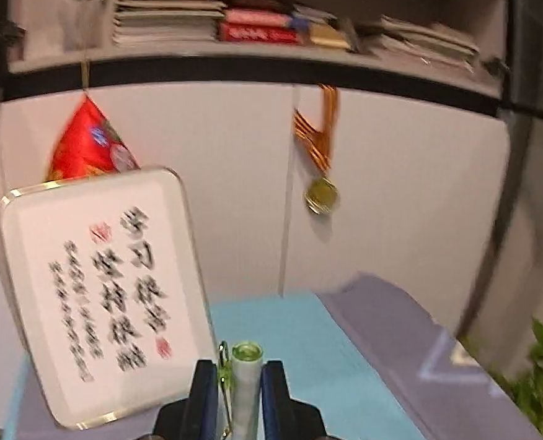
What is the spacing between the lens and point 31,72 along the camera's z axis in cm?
52.6

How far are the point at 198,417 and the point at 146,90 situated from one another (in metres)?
0.581

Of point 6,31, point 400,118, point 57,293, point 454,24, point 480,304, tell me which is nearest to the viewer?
point 57,293

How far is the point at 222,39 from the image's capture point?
0.597m

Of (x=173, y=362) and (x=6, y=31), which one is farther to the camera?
(x=6, y=31)

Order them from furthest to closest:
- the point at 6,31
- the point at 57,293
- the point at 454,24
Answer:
the point at 454,24 > the point at 6,31 > the point at 57,293

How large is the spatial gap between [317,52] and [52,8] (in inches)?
19.42

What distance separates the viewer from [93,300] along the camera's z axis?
329 mm

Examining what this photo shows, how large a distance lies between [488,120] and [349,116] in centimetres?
35.2

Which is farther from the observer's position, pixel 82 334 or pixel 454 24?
pixel 454 24

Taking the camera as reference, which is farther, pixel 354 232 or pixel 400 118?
pixel 354 232

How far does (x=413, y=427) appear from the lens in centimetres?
34.3

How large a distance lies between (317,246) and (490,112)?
52.5 centimetres

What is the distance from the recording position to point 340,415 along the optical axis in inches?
14.13

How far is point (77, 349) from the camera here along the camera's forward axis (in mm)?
314

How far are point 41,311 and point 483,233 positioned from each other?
92.9 centimetres

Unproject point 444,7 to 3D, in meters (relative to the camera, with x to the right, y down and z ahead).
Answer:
(0.483, -0.611, 0.863)

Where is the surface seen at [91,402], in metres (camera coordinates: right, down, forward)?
(-0.178, 0.176, 0.312)

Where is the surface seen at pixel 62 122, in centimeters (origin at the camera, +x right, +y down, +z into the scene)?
(-33.8, -17.3, 54.7)

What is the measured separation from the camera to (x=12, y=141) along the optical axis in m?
0.534

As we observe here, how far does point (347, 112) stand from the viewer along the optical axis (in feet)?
2.177

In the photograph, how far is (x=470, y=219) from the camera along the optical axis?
32.34 inches

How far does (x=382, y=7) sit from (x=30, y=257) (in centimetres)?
96.1
